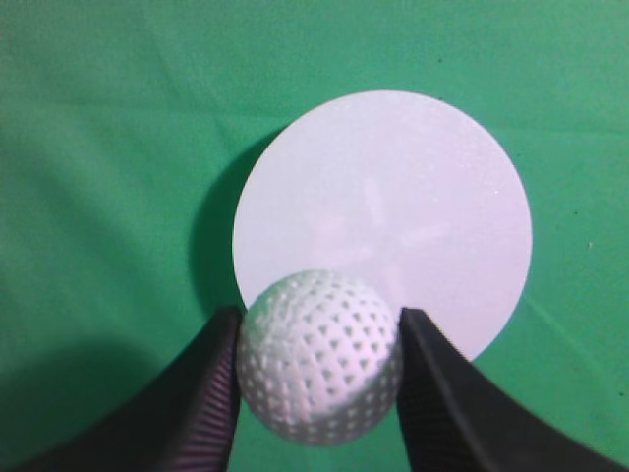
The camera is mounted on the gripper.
how far is it the round white plate at (394, 197) to the green table at (88, 148)
[A] 214 mm [B] 79 mm [C] 130 mm
C
From where the camera stands, is the green table at (88, 148) or the white dimpled golf ball at (320, 357) closer?
[A] the green table [B] the white dimpled golf ball
B
Estimate how far from the lens the round white plate at (394, 197) is.
[A] 626 mm [B] 193 mm [C] 347 mm
B
Of the spot at pixel (319, 48) and the spot at pixel (437, 330), which is a longer way from the camera?
[A] the spot at pixel (437, 330) [B] the spot at pixel (319, 48)
B
